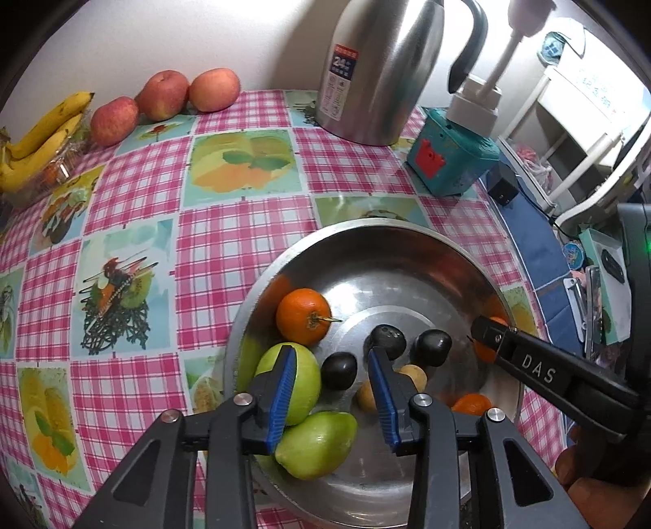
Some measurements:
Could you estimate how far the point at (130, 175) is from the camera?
19.0 centimetres
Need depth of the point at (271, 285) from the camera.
15.0 centimetres
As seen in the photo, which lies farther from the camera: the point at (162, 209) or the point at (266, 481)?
the point at (162, 209)
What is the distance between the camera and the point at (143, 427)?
12.0 centimetres
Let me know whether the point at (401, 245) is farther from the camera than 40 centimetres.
no
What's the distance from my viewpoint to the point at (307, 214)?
21.2 centimetres
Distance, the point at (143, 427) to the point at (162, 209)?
18.5 centimetres
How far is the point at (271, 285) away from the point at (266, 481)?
11.7 centimetres
